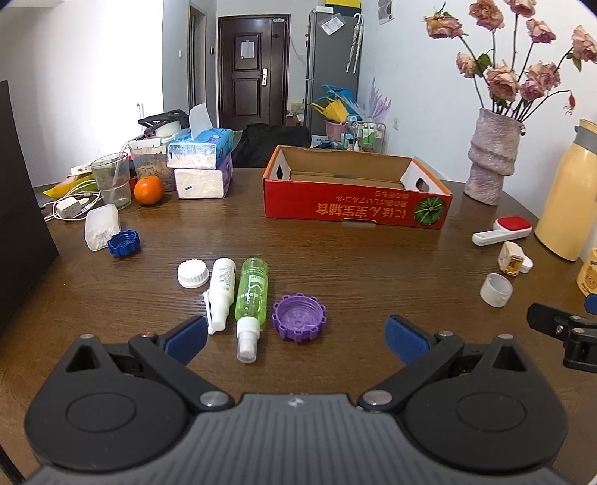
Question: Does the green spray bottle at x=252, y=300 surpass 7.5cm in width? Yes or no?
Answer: No

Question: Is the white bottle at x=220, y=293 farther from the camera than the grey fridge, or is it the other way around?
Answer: grey fridge

